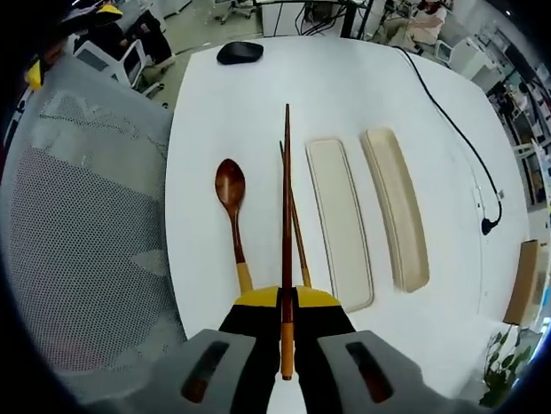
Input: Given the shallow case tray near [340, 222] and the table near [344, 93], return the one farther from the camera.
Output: The table is more distant.
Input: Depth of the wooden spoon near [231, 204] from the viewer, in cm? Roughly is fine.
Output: It's 23cm away.
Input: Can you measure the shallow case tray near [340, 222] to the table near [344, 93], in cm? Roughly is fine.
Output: Just about 23cm.
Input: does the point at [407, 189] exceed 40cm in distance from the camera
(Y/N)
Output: N
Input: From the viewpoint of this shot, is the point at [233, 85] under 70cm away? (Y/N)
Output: Y
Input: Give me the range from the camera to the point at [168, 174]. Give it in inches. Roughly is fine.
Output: Approximately 10in.
